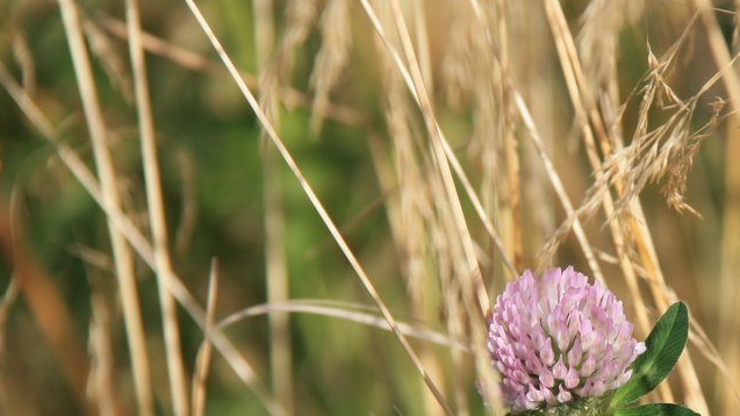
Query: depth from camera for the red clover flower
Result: About 26.4 centimetres
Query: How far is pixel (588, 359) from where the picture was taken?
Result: About 26.5 centimetres
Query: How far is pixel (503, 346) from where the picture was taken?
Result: About 26.7 centimetres
